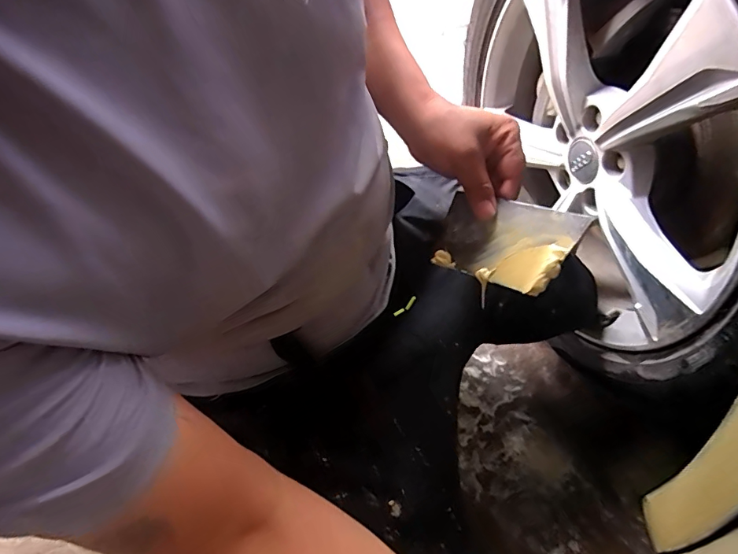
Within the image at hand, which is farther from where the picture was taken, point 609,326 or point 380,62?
point 609,326

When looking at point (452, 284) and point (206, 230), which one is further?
point (452, 284)

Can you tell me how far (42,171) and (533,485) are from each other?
742mm

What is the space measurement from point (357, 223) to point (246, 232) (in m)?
0.13

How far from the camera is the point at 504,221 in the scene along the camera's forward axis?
391 millimetres

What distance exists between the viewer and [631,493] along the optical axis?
2.172ft

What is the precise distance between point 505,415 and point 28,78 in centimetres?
75.6

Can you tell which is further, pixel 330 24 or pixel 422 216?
pixel 422 216

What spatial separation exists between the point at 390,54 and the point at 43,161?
13.49 inches

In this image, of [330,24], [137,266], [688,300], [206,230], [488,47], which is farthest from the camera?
[488,47]

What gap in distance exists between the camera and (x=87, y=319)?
0.631ft

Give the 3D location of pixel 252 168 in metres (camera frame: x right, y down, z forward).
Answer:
(-0.068, -0.063, 0.258)

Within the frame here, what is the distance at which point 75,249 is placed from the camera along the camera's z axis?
18.0 cm

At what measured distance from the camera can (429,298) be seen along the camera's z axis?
560 millimetres

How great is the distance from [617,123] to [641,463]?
503mm

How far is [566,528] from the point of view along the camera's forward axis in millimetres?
658

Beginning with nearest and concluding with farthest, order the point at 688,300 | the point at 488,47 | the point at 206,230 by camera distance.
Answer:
the point at 206,230 < the point at 688,300 < the point at 488,47

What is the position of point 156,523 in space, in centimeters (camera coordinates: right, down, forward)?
(-11.3, 13.1, 23.4)

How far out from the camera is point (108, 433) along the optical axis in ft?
0.68

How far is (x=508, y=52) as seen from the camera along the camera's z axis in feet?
2.22

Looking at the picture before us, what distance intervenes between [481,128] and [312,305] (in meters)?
0.22

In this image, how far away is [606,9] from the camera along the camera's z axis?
0.55m

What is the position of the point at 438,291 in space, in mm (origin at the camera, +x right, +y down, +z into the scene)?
(88, 18, 556)
